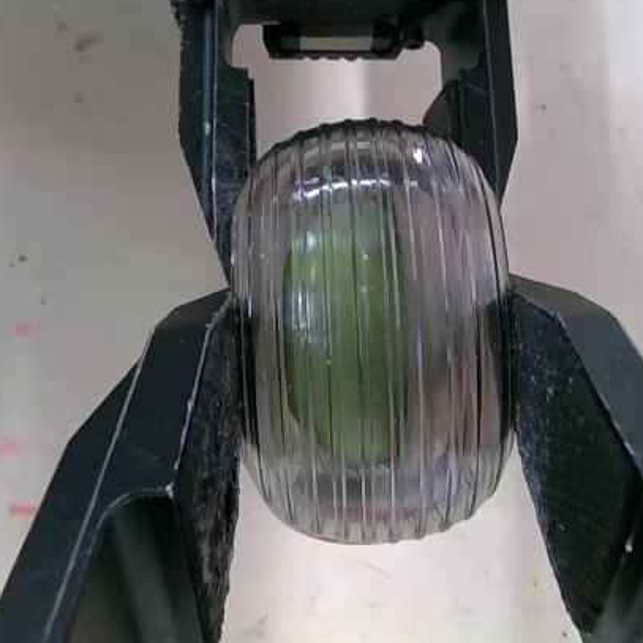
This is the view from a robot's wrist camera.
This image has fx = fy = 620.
Operator: The green soap — real length? Give it in cm.
Robot: 3.7 cm
Operator: the green soap how wide
Give it in cm.
Robot: 1.7 cm
